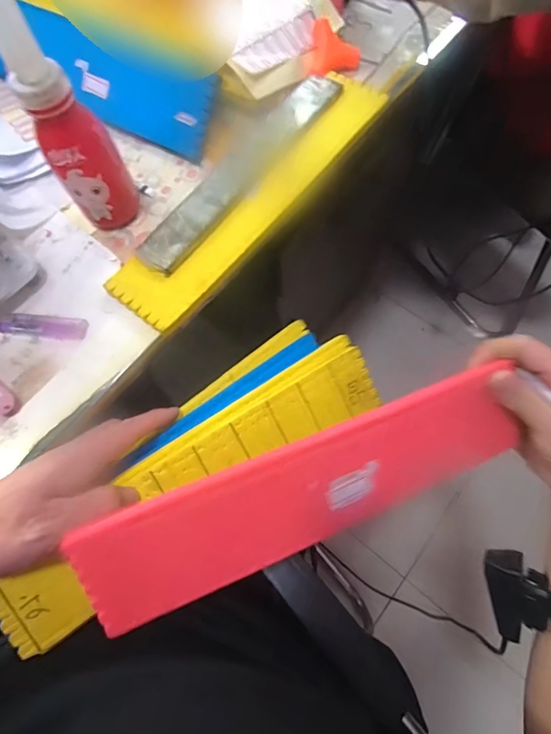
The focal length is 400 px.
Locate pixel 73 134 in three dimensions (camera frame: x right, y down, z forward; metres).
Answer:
(-0.157, -0.181, 0.310)

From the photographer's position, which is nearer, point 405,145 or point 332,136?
point 332,136

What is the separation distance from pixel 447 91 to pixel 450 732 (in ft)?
3.86

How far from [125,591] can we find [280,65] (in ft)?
1.62

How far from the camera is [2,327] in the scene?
1.173 feet

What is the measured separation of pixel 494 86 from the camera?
0.66 metres

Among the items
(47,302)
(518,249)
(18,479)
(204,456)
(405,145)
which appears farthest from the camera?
(518,249)

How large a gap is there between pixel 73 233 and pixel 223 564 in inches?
13.28

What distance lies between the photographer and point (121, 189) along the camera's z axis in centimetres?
36.7

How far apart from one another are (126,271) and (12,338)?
120 millimetres

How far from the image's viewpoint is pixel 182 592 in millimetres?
271

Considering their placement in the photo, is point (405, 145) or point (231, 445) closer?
point (231, 445)

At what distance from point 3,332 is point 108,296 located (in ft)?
0.33

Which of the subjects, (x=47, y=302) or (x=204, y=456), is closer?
(x=204, y=456)

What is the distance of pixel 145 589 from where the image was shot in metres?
0.26

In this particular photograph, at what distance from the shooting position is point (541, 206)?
0.68m

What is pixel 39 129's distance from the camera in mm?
307

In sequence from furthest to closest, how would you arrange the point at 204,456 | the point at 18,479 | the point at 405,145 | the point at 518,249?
the point at 518,249, the point at 405,145, the point at 204,456, the point at 18,479

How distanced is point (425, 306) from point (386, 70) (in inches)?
27.50

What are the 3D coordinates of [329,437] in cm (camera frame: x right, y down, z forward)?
(3.7, 4.9, 27.5)

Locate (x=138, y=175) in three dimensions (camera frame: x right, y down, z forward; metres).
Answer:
(-0.144, -0.201, 0.417)

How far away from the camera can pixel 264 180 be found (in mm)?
381

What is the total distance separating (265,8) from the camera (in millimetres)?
411
